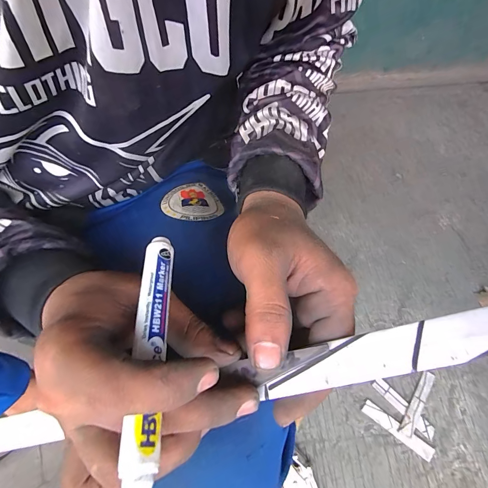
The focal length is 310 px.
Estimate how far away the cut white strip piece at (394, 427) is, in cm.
58.2
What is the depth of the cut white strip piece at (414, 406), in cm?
60.2
